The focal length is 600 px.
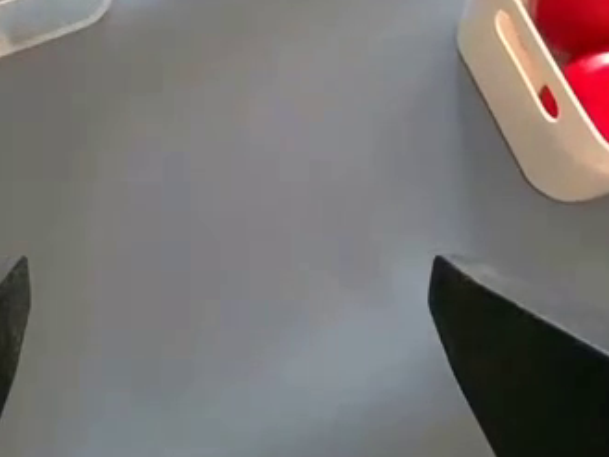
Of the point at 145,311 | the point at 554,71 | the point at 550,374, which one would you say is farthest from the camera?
the point at 145,311

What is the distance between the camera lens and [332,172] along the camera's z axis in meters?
0.343

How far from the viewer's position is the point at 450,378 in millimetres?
323

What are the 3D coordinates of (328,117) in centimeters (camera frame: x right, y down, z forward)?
(1.2, -6.4, 35.1)

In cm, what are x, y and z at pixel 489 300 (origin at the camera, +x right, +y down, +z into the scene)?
(2.7, 1.0, 9.6)

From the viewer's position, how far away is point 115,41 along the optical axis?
1.158ft

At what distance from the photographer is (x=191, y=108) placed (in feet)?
1.136

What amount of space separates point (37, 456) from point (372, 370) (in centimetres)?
17.8

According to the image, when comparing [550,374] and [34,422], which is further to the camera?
[34,422]

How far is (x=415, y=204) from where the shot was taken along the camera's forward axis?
1.123ft

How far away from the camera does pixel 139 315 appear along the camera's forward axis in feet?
1.042

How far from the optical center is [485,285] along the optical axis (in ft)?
0.319

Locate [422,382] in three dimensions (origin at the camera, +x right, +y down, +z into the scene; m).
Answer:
(0.057, 0.076, 0.321)

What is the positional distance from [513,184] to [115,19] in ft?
0.827

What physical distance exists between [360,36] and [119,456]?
0.271 meters

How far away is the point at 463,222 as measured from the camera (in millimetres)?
341

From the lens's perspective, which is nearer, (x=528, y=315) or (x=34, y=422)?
(x=528, y=315)

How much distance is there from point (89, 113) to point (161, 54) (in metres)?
0.057

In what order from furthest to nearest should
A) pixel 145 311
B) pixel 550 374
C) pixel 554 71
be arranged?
1. pixel 145 311
2. pixel 554 71
3. pixel 550 374

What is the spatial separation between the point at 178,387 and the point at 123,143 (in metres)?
0.141

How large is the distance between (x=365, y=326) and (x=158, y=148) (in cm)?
15.1

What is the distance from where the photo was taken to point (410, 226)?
339mm

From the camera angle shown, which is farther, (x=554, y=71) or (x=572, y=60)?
(x=572, y=60)
